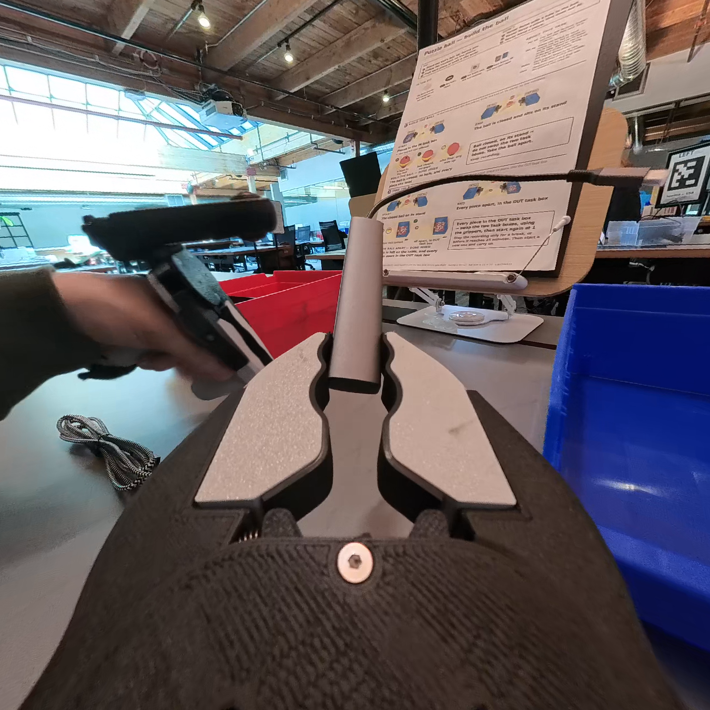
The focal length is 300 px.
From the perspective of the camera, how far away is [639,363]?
12.15 inches

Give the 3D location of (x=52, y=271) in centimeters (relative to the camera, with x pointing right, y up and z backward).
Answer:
(-20.6, 5.6, -20.3)

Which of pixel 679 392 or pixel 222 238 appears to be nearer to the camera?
pixel 222 238

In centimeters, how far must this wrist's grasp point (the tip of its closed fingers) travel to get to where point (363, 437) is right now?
15.0

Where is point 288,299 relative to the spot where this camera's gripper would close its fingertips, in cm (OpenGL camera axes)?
(-9.4, 7.1, -28.1)

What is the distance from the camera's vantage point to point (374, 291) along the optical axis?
5.72 inches

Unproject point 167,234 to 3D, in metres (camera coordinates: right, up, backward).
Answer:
(-0.134, 0.086, -0.212)

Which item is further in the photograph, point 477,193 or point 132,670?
point 477,193

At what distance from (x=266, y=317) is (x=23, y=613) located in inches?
12.24

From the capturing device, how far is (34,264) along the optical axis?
4.46 meters

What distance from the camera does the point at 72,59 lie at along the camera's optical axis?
3.68m

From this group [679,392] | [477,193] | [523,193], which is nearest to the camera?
[679,392]

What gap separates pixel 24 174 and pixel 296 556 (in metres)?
7.71

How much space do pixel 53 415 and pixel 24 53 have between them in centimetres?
580.3

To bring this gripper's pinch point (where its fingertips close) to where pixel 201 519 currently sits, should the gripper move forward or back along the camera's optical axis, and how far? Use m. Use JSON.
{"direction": "back", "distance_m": 0.085}

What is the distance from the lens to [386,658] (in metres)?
0.04

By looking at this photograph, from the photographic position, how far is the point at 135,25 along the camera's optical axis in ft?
11.12

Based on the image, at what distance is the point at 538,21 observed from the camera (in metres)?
0.43

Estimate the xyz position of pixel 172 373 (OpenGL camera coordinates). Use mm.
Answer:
(-264, -27, -432)

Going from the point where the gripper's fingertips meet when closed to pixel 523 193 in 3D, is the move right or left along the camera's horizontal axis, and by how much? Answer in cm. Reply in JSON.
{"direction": "right", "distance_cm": 22.3}

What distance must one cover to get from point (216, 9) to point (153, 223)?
18.191 feet

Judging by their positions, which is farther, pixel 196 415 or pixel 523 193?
pixel 523 193

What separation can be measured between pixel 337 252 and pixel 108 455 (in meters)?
2.33

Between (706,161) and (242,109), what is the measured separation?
542.4cm

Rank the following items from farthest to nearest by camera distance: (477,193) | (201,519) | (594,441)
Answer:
(477,193) > (594,441) > (201,519)

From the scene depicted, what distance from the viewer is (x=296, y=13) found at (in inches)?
133.24

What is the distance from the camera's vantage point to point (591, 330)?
324mm
